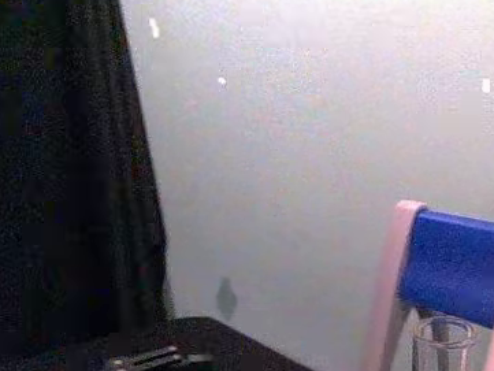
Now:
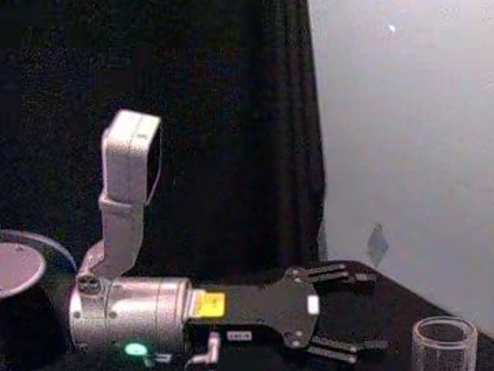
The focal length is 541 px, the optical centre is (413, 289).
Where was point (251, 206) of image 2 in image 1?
[79, 265]
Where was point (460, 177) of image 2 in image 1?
[303, 231]
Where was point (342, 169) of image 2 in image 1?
[182, 221]
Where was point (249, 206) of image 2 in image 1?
[77, 265]
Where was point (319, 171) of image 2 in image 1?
[157, 224]
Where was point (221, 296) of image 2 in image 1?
out of view
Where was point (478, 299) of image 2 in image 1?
[332, 351]
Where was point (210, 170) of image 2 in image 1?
[24, 230]
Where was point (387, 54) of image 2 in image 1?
[219, 106]
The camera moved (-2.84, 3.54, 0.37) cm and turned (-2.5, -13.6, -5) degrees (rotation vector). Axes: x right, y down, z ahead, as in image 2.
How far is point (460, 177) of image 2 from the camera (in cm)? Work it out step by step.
Same point in image 1: (303, 231)
Lens distortion: small
Corrected for the turn = (303, 231) rotated by (2.5, 13.6, 5) degrees = (439, 205)
Disparity in y = 205 - 177 = 28 px
Pixels from centre = 205 - 289 = -84 px
Depth = (focal length * move down - pixels from centre * move ahead) / disparity = (541 * 3.54 - (-84) * 0.37) / 28 = (1915.14 - (-31.08)) / 28 = 1946.22 / 28 = 69.5 cm
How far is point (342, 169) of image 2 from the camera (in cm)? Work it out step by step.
Same point in image 1: (182, 221)
Lens distortion: small
Corrected for the turn = (182, 221) rotated by (2.5, 13.6, 5) degrees = (328, 189)
Disparity in y = 189 - 169 = 20 px
Pixels from centre = 189 - 289 = -100 px
Depth = (focal length * move down - pixels from centre * move ahead) / disparity = (541 * 3.54 - (-100) * 0.37) / 20 = (1915.14 - (-37)) / 20 = 1952.14 / 20 = 97.6 cm
